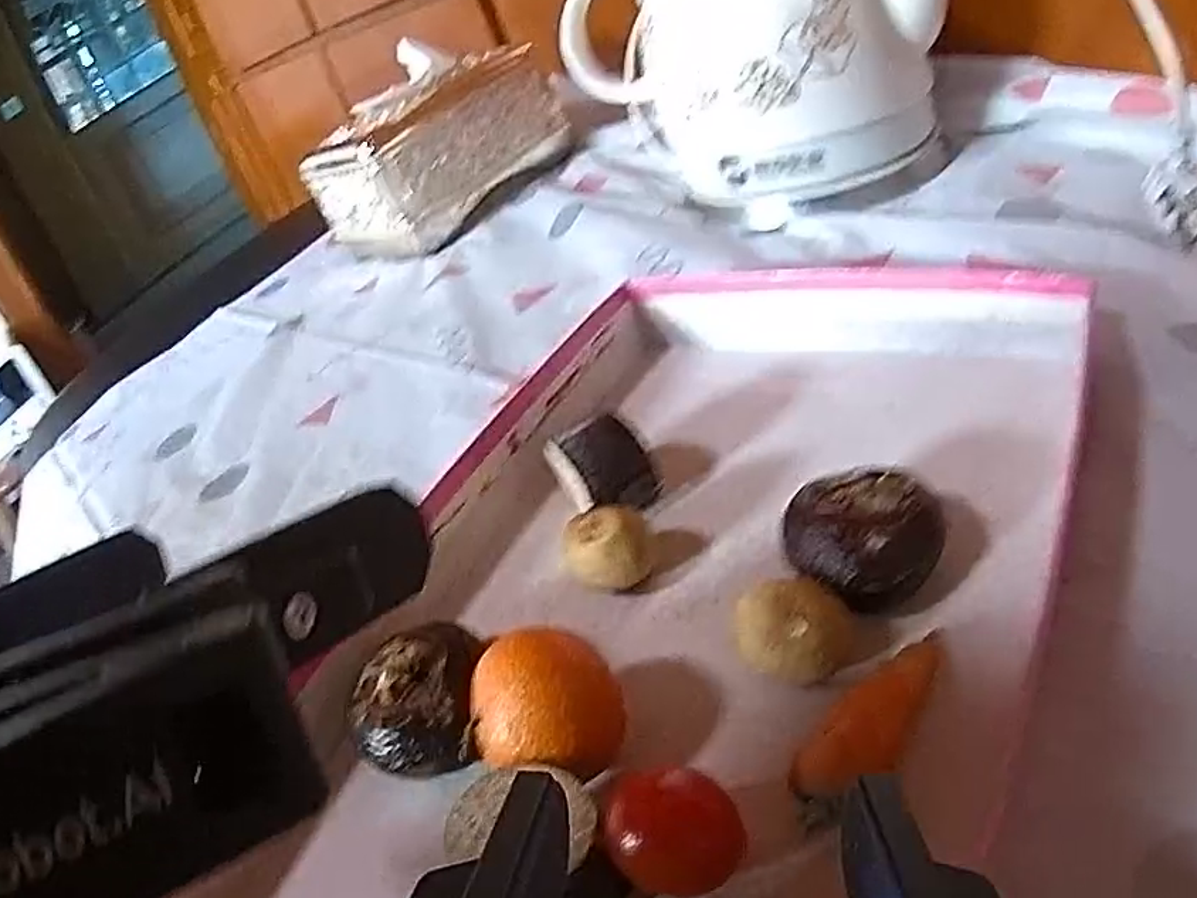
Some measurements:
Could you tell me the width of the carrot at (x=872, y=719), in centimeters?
1.9 cm

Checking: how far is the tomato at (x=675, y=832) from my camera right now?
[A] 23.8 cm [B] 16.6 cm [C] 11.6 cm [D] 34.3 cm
B

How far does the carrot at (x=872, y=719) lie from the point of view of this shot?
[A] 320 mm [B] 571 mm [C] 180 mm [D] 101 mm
C

